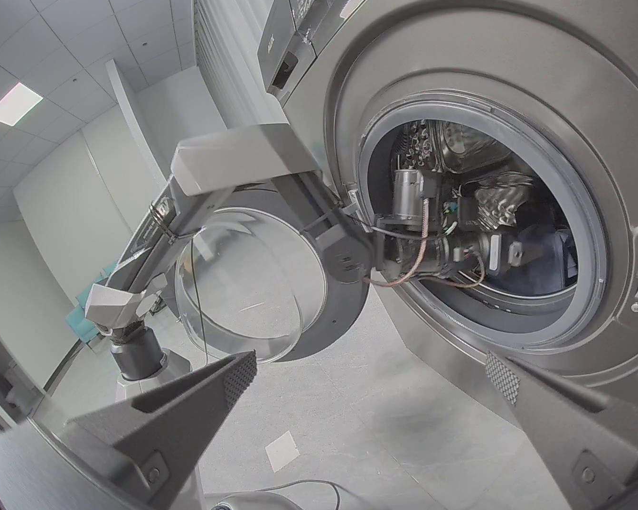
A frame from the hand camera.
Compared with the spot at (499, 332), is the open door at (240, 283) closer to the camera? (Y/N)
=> N.
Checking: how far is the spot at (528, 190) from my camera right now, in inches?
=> 15.4 inches.
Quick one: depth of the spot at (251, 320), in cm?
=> 54.4 centimeters.
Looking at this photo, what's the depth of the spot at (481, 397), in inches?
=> 16.6 inches.
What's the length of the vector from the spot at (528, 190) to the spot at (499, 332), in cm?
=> 34.4 centimeters.
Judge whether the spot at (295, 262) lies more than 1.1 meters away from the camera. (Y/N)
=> N.
